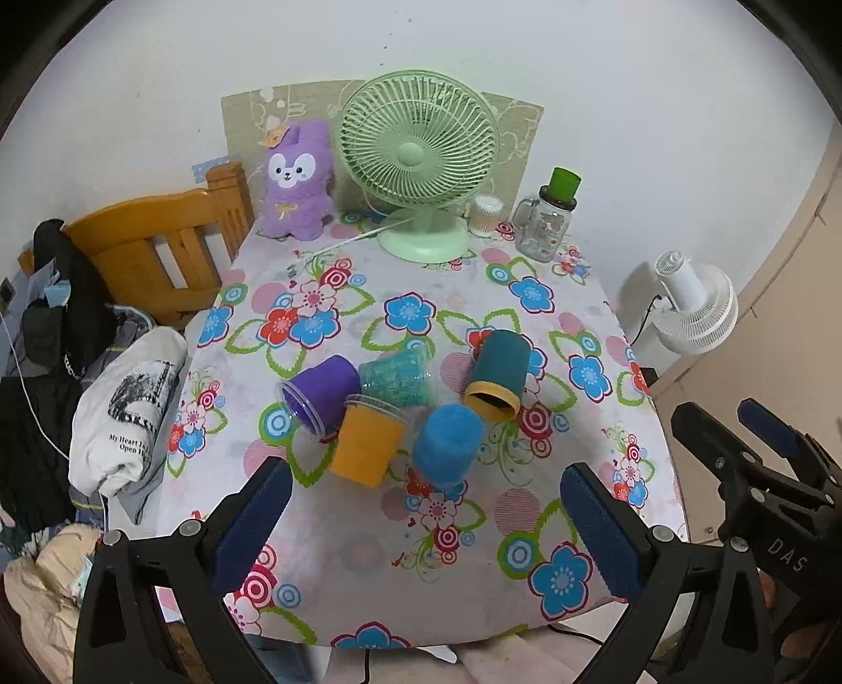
the orange cup at (372, 428) aperture needed (millimeters): 60
more distant: the white fan at (700, 319) or the orange cup at (372, 428): white fan
distance from camera to the green fan at (419, 139) (millimeters): 317
